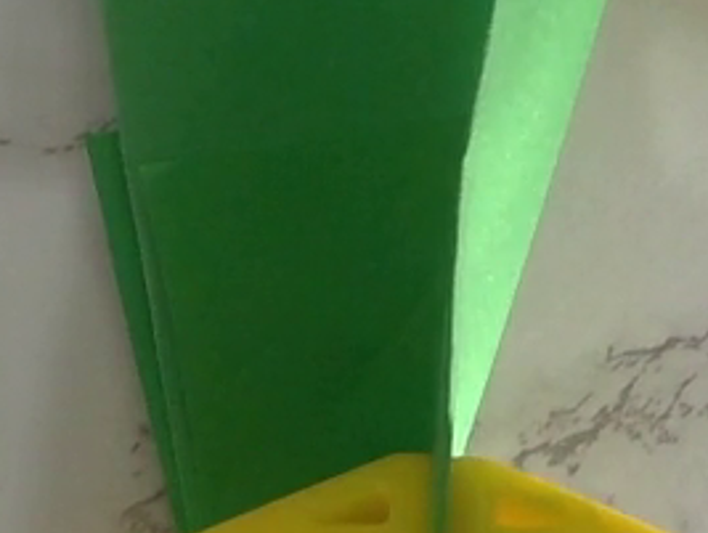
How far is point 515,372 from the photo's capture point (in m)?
0.10

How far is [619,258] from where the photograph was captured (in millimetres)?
111

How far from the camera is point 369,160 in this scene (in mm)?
93

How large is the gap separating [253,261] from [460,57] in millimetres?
26

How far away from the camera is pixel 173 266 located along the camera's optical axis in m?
0.09

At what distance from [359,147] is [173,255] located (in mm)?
19

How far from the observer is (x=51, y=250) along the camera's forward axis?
8.8cm

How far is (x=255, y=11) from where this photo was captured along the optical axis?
9.1 cm

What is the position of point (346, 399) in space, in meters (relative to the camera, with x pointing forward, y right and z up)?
(0.096, -0.001, -0.012)

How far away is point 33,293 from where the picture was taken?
3.41 inches

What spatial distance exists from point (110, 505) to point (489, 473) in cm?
3.1

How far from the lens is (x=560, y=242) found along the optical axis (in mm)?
108

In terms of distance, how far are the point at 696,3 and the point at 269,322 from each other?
66mm

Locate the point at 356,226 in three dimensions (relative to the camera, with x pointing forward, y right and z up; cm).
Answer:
(9.4, 0.0, 0.4)

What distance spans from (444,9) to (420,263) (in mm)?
23

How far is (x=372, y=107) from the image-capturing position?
0.302 feet

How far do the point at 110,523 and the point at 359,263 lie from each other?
0.03m

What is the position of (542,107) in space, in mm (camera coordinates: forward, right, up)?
(102, 19, 16)
